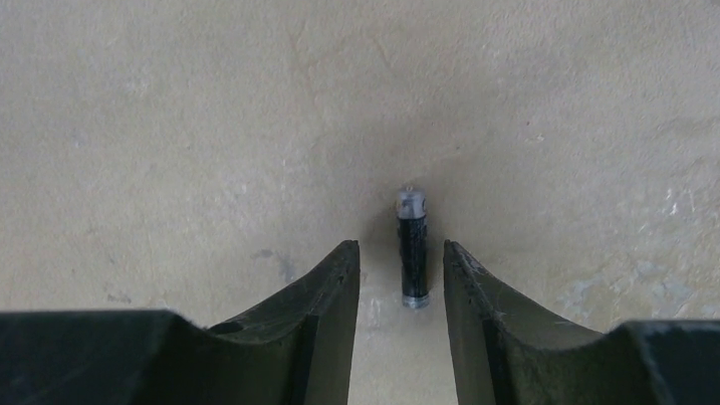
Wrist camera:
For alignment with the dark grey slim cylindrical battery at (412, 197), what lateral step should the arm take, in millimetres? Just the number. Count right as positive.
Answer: 4
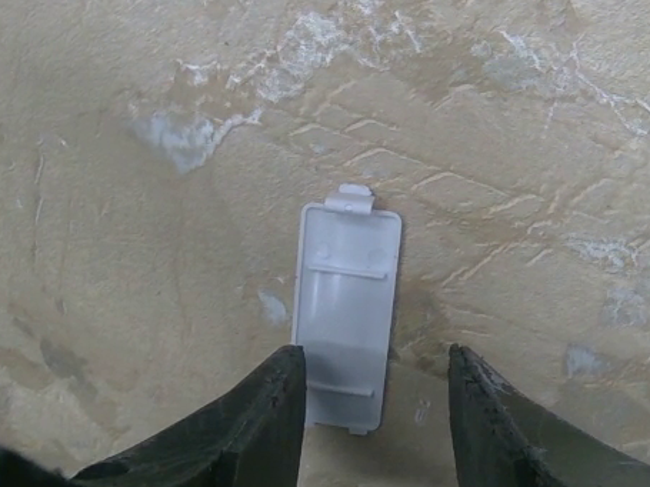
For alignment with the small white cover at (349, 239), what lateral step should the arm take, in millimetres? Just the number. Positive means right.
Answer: -6
